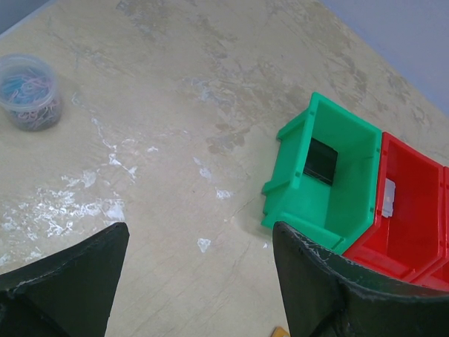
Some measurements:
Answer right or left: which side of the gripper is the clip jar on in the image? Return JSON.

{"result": "left"}

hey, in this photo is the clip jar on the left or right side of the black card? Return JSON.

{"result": "left"}

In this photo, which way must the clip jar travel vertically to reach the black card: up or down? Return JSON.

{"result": "down"}

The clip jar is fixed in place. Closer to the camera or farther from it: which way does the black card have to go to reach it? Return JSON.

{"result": "closer"}

